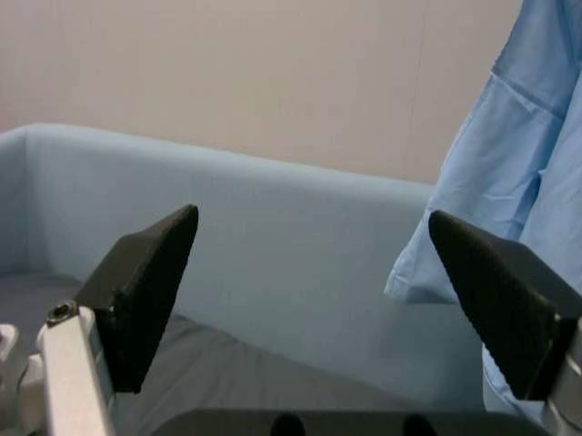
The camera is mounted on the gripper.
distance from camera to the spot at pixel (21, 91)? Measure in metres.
1.018 m
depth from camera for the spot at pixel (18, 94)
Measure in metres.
1.023 m
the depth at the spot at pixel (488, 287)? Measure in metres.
0.093 m
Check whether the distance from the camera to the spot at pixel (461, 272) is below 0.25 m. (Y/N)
Y
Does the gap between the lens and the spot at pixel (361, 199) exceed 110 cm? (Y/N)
N
